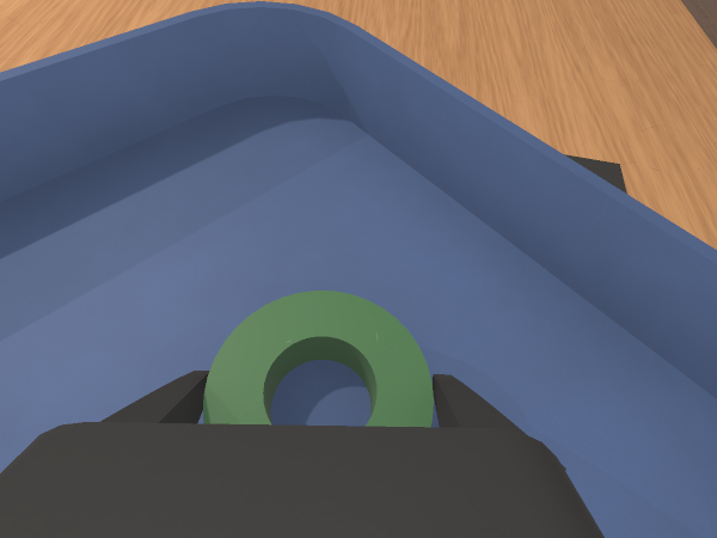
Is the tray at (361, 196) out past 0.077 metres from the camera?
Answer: Yes
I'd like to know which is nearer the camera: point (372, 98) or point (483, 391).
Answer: Point (483, 391)
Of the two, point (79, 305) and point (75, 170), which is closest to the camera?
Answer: Point (79, 305)
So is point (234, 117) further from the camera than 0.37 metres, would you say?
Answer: No
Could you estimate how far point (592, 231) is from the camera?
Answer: About 0.146 metres
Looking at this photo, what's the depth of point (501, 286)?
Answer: About 0.166 metres
